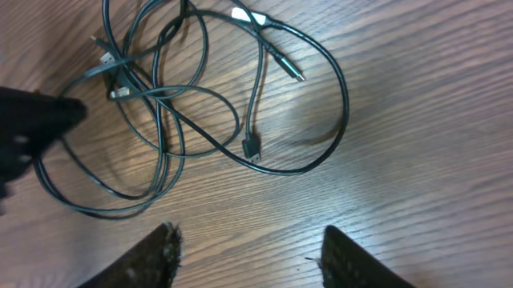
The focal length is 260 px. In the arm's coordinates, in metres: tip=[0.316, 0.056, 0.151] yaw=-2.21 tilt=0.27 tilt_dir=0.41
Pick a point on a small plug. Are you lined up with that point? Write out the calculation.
Small plug: pixel (250, 143)
Where the gripper would land: (296, 132)
Error right in the image ~ -0.043 m
Error up in the image ~ -0.012 m
Image right, in the arm's axes = (cos(yaw), sin(yaw)) = (cos(-2.21), sin(-2.21)) = (-0.597, -0.803)
Image up, in the arm's axes = (-sin(yaw), cos(yaw)) = (0.803, -0.597)
Move = error right * image right + error up * image up = -0.043 * (-0.597, -0.803) + (-0.012) * (0.803, -0.597) = (0.016, 0.042) m
Target = tip + move = (0.316, 0.056) + (0.016, 0.042) = (0.332, 0.098) m
Distance to move = sqrt(0.016**2 + 0.042**2) = 0.045 m
Lined up (within 0.02 m)? 0.045 >= 0.02, so no
